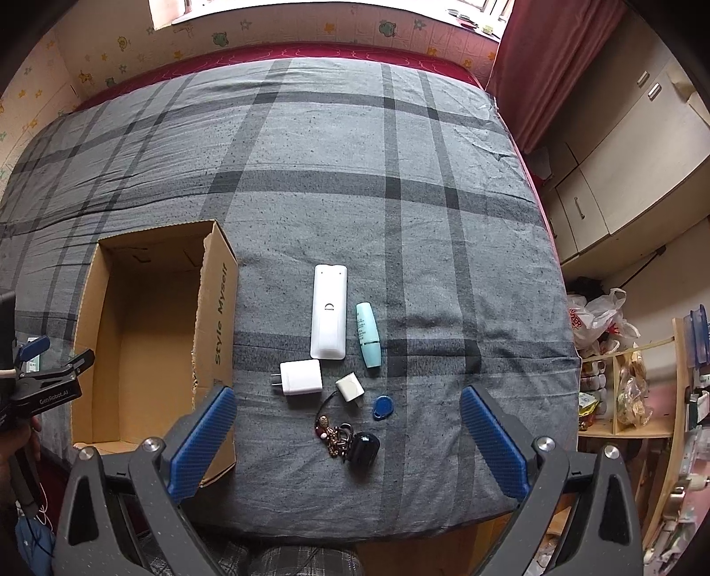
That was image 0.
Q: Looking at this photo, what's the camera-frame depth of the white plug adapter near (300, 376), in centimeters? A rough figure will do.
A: 33 cm.
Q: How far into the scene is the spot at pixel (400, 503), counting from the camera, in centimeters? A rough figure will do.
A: 30 cm.
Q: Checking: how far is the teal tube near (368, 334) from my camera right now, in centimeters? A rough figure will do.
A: 35 cm.
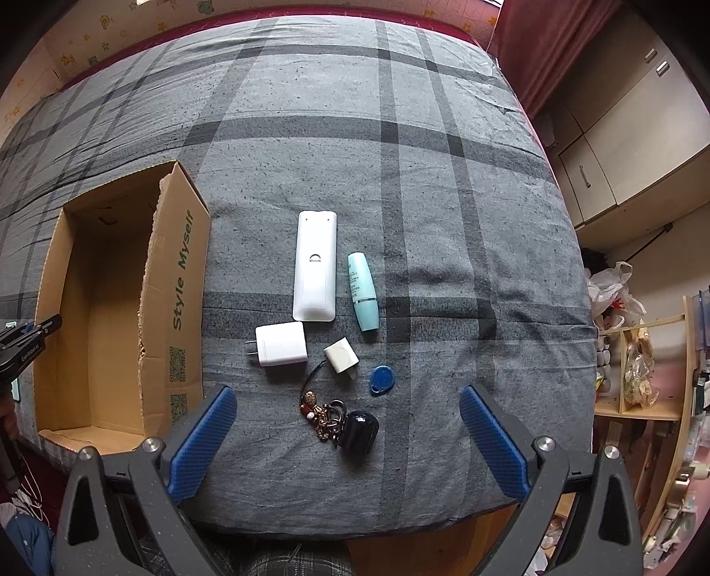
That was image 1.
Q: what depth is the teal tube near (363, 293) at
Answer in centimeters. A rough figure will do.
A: 29 cm.
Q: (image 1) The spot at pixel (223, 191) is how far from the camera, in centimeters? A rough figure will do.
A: 31 cm.
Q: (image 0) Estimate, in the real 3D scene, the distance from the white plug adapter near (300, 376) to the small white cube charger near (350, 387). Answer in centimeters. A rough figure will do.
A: 6 cm.
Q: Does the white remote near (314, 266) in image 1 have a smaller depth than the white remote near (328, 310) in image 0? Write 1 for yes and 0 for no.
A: 1
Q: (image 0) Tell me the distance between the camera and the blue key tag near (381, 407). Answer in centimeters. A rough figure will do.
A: 34 cm.
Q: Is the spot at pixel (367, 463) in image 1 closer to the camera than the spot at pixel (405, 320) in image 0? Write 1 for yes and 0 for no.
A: 1
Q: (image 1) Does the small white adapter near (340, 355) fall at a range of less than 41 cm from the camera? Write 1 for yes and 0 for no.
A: 1
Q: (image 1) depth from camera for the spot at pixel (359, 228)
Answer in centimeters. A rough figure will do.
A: 32 cm.
